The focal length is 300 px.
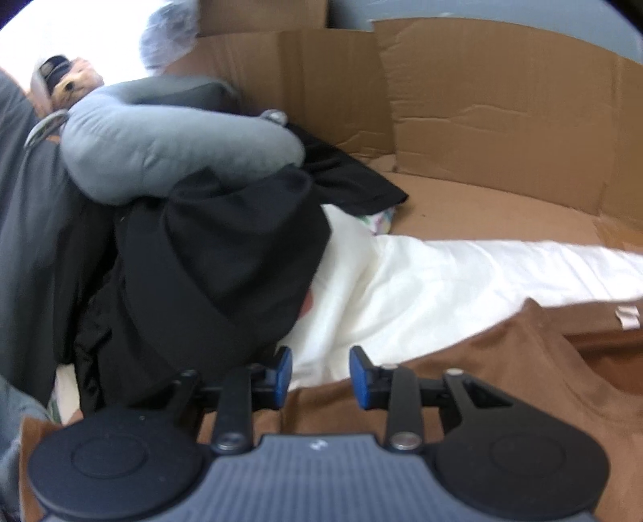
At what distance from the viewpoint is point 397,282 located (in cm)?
21.6

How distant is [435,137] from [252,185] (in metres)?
0.247

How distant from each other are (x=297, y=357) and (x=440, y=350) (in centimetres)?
9.0

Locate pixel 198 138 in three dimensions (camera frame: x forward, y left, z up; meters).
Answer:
(0.184, 0.084, 0.102)

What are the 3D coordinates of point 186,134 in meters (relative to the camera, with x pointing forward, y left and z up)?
(0.180, 0.092, 0.104)

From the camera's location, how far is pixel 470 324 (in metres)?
0.182

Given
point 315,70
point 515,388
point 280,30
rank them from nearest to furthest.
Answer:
point 515,388 < point 280,30 < point 315,70

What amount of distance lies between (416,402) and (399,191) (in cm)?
27.6

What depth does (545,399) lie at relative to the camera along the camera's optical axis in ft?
0.425

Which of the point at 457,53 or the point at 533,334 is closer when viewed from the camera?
the point at 533,334

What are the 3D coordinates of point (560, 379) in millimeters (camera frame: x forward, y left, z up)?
(132, -156, -63)

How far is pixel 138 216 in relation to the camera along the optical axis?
198 mm

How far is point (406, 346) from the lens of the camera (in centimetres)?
18.3

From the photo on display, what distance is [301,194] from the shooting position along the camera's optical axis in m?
0.177

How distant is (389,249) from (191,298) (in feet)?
0.517

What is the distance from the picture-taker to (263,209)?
173mm

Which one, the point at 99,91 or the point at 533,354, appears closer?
the point at 533,354

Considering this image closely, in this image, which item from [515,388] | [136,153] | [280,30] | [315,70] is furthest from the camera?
[315,70]

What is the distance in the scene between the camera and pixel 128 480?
39 millimetres

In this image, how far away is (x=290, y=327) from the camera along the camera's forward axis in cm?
16.9

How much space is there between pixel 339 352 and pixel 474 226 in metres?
0.205

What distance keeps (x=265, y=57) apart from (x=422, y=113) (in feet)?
0.670
